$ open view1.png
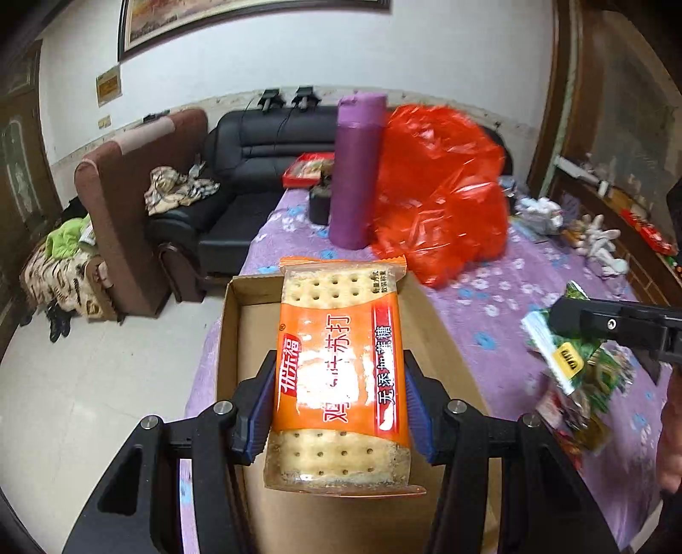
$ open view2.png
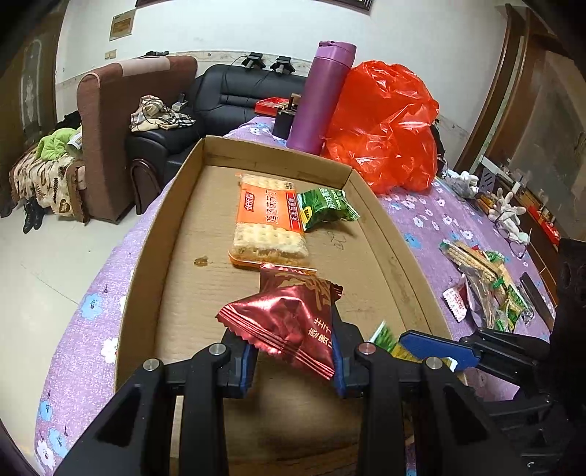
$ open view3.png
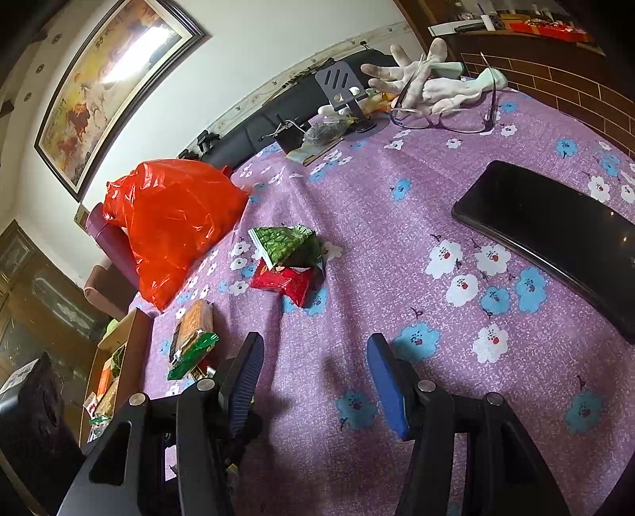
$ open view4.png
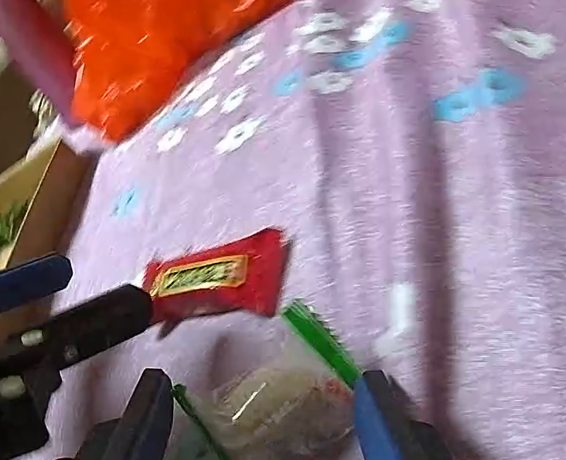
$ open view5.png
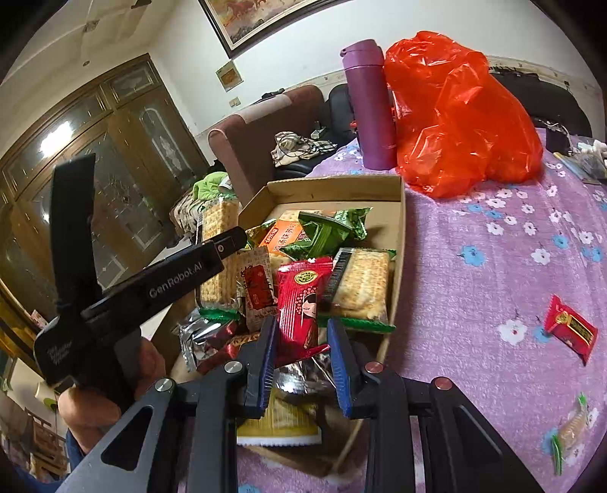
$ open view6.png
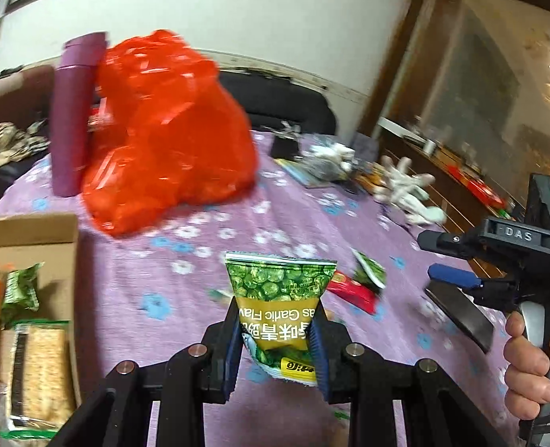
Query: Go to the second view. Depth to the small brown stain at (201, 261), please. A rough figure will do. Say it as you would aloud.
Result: One hundred sixty millimetres
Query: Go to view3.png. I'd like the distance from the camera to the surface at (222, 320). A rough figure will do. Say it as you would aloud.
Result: Two hundred twenty-six millimetres
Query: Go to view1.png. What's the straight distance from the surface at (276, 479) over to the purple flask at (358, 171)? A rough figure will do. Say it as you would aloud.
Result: Three hundred thirty millimetres
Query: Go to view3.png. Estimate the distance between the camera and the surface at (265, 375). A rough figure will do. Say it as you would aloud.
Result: One hundred fifty-eight millimetres
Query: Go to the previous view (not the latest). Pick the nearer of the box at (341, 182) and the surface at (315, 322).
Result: The surface at (315, 322)
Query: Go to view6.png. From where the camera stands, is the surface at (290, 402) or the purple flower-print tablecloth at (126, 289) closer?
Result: The surface at (290, 402)
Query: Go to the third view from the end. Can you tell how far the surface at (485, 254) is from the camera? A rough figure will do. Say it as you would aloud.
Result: One hundred thirty-three millimetres
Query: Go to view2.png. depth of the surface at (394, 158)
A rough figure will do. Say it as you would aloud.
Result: Three hundred seven millimetres
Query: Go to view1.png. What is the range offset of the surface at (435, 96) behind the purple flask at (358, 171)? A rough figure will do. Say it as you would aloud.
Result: Nine hundred forty-seven millimetres
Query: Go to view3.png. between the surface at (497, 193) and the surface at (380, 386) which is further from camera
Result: The surface at (497, 193)
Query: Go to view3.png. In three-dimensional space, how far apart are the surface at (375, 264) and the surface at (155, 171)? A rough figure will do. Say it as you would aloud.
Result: Three hundred eighty-two millimetres
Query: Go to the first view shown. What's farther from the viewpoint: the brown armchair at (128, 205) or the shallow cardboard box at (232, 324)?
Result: The brown armchair
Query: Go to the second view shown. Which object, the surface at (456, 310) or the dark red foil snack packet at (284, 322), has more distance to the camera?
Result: The surface at (456, 310)
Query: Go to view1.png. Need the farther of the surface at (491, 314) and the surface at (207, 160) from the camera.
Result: The surface at (207, 160)
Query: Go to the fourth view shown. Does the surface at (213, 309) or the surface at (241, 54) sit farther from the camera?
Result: The surface at (241, 54)
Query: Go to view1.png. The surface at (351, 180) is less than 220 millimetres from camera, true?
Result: No
